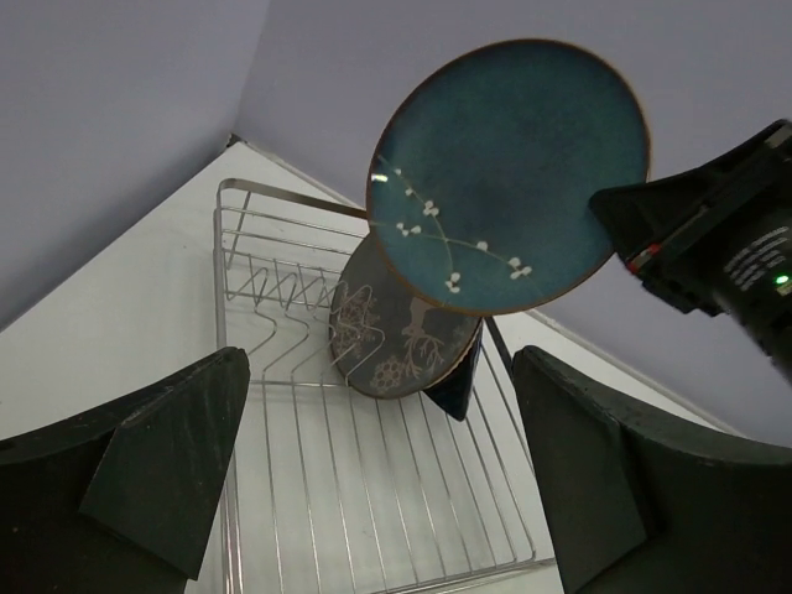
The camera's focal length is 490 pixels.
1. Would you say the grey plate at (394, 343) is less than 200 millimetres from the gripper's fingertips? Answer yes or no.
no
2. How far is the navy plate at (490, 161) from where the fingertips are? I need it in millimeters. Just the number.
263
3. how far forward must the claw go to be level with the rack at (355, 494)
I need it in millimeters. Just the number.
63
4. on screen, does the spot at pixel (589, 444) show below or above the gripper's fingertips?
below
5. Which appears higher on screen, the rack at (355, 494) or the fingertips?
the fingertips
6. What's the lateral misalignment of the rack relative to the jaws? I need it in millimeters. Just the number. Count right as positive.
-35
